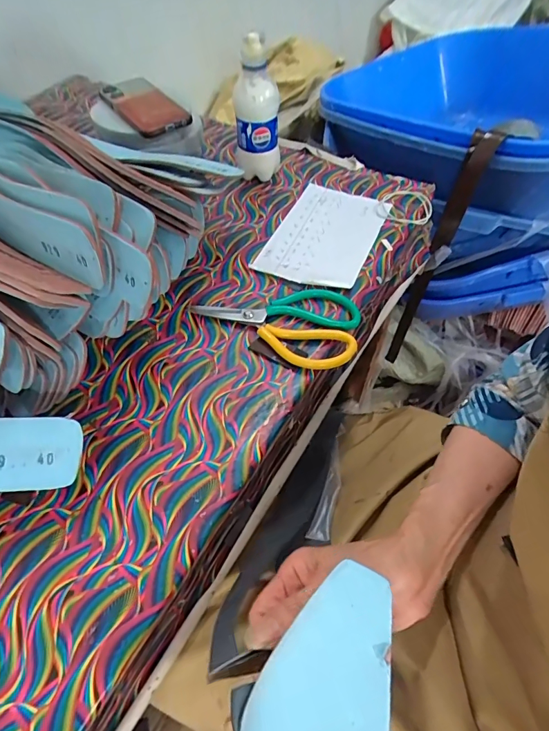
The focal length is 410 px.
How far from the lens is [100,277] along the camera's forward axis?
1.028 feet

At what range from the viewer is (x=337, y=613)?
9.27 inches

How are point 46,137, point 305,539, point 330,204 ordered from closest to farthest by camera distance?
point 46,137, point 305,539, point 330,204

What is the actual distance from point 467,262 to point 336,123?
366 mm

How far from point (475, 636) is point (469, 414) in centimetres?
18.0

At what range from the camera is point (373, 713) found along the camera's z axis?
0.219 m

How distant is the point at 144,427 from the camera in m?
0.388

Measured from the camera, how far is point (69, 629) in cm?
29.5

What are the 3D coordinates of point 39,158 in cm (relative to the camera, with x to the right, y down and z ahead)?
(-21.2, -18.7, 36.7)

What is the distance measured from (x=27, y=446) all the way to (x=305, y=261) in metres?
0.362

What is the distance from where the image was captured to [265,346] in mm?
439

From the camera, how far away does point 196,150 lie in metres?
0.618

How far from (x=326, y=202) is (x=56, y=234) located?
15.13 inches

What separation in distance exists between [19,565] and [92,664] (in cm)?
9.6

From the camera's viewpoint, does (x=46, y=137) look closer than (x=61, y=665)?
No

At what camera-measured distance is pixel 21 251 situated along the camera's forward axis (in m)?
0.351

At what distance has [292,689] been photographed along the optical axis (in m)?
0.224

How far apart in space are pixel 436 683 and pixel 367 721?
13.3 centimetres

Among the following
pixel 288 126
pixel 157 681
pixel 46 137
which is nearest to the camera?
pixel 157 681

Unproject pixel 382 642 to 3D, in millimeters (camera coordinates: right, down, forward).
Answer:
(60, 156, 229)

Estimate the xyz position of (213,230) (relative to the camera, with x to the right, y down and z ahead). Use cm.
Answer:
(-8.2, -18.1, 54.4)

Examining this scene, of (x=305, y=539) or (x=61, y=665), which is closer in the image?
(x=61, y=665)

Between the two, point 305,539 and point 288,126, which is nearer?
point 305,539
